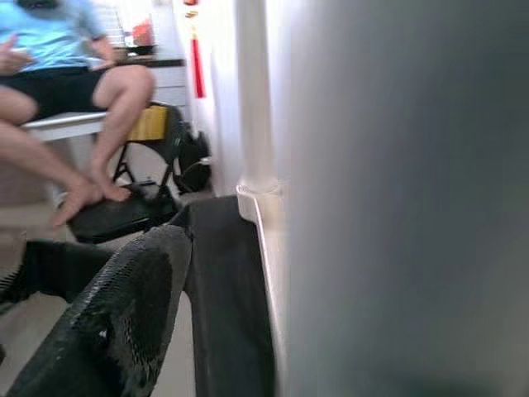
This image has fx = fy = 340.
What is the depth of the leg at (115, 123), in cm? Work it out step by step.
Physical span ≈ 38.4 cm
Opposite edges: (101, 188), (129, 66)
Span in pixels = √((129 − 101)² + (188 − 66)²) = 125 px
Depth = focal length × physical span / span in pixels = 340 × 38.4 / 125 = 104.4 cm
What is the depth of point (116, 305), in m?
0.065
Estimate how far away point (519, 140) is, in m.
0.100
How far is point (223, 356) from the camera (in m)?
0.239
